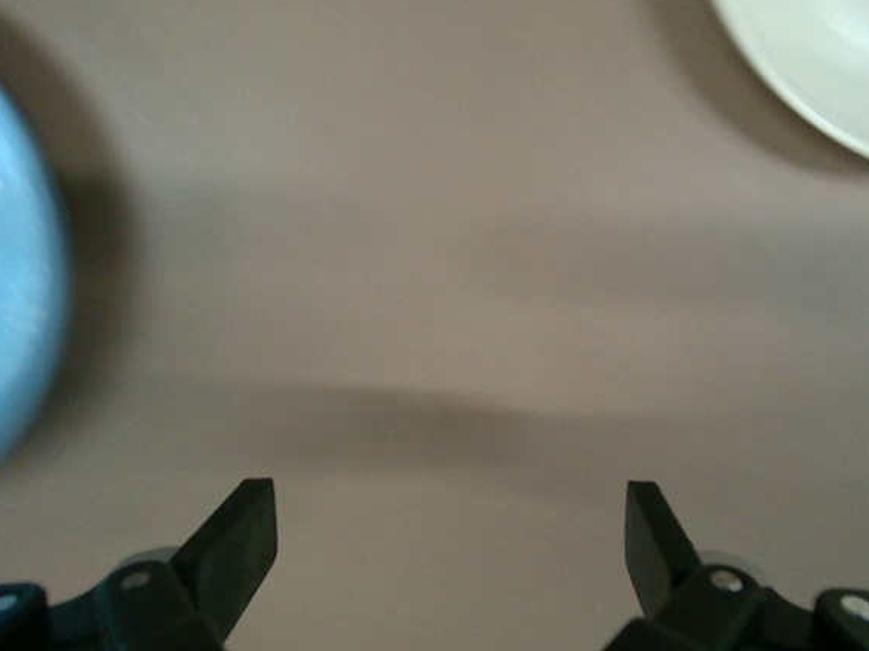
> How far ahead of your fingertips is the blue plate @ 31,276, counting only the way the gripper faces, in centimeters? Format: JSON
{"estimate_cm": 4.1}
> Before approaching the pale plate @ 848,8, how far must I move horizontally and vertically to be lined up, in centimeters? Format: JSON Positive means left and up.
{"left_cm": -13.5, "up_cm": 15.6}
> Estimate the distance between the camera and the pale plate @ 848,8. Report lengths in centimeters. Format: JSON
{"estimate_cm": 20.3}
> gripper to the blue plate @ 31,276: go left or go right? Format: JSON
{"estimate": "left"}
